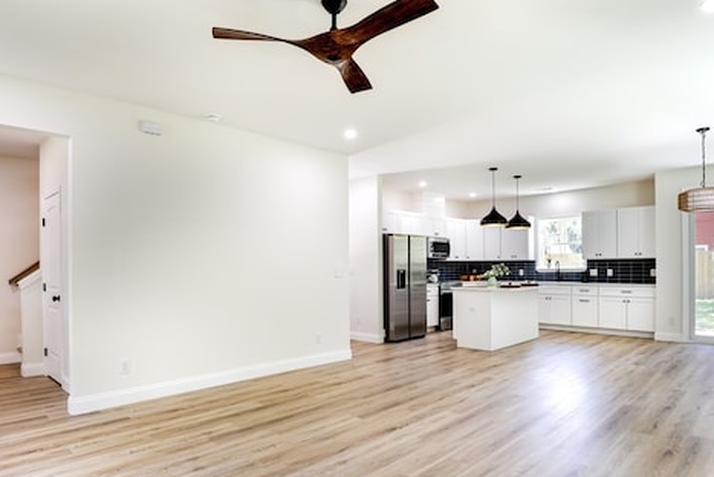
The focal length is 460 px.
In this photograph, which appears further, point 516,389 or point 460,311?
point 460,311

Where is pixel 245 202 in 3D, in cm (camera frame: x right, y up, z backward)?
(-123, 38, -502)

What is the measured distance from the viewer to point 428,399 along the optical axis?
13.5ft

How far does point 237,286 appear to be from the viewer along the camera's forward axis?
16.1ft

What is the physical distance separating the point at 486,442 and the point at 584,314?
20.3ft

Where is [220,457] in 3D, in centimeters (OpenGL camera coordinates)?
(-88, -142, -284)

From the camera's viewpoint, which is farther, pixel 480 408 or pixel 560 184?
pixel 560 184

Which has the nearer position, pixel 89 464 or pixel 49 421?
pixel 89 464

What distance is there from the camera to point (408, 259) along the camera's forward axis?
25.2ft

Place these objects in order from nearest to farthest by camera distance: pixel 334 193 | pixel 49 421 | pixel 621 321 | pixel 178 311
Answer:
pixel 49 421 < pixel 178 311 < pixel 334 193 < pixel 621 321

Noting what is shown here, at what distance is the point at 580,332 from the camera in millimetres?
8423

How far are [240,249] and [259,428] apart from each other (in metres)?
2.13

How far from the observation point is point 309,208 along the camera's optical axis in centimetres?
569

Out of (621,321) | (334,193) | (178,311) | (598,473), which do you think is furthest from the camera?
(621,321)

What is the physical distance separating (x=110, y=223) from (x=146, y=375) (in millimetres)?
1416

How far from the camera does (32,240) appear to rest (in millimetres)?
5868

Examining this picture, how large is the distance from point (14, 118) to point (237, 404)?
115 inches

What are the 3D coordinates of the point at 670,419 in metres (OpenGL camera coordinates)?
(2.48, -1.44, -3.59)

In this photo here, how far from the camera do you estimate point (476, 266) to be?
10.4m

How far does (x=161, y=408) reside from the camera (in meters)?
3.83

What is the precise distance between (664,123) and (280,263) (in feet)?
14.5

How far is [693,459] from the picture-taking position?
284 cm

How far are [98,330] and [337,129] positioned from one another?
3.07m
